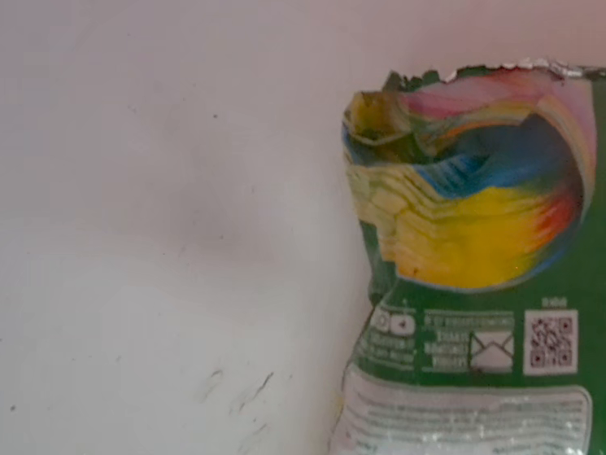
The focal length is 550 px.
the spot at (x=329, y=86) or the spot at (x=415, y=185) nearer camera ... spot at (x=415, y=185)
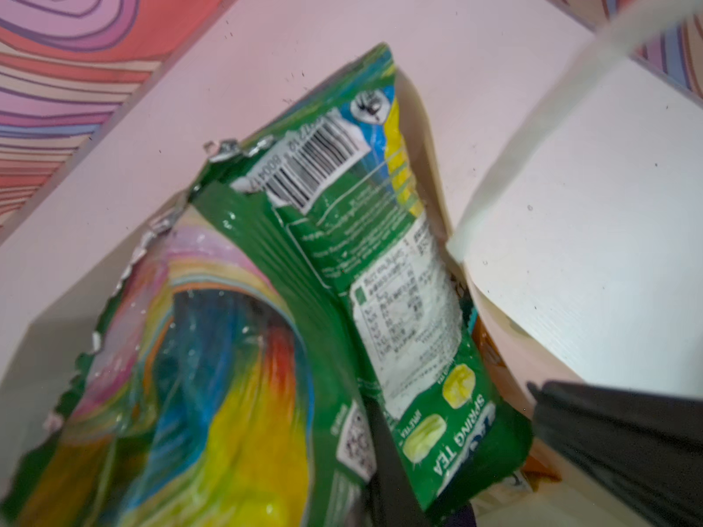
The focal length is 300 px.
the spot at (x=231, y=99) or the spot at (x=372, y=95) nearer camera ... spot at (x=372, y=95)
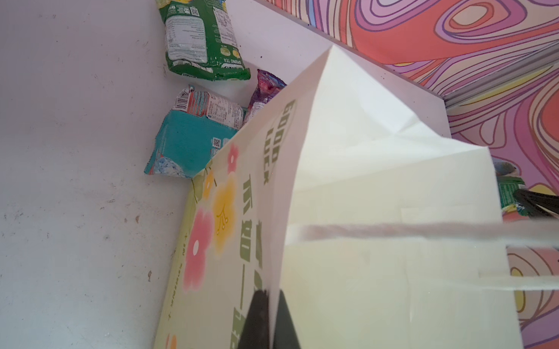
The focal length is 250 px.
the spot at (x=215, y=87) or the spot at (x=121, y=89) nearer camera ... spot at (x=121, y=89)
